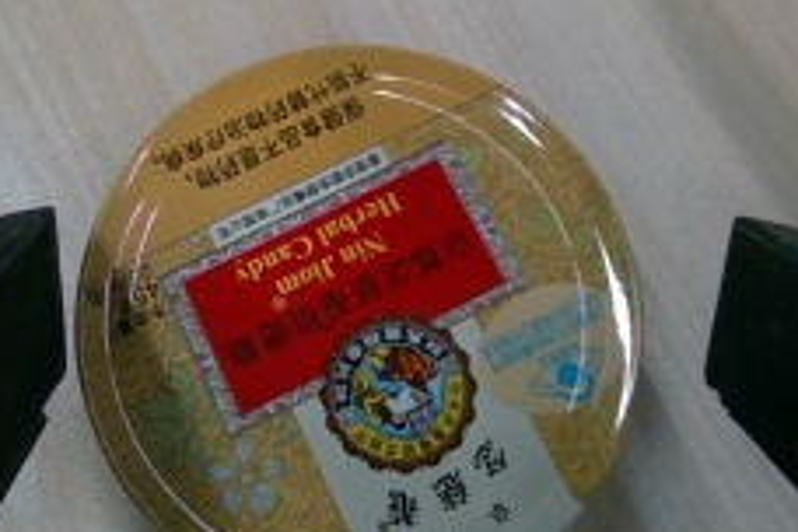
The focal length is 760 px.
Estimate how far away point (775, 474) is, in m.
0.109
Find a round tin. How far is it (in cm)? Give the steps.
Pixel: (358, 316)
Opposite edges: (78, 325), (638, 325)
Apparent size = 638 - 78 = 560 px
Actual size ≈ 6.9 cm
Depth = focal length × actual size / apparent size = 760 × 6.9 / 560 = 9.4 cm
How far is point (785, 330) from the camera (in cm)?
7.7
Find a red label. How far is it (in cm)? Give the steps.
Pixel: (386, 257)
Opposite edges: (212, 349), (469, 221)
Apparent size = √((469 - 212)² + (349 - 221)²) = 287 px
Actual size ≈ 3.6 cm
Depth = focal length × actual size / apparent size = 760 × 3.6 / 287 = 9.5 cm
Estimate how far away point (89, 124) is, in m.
0.126
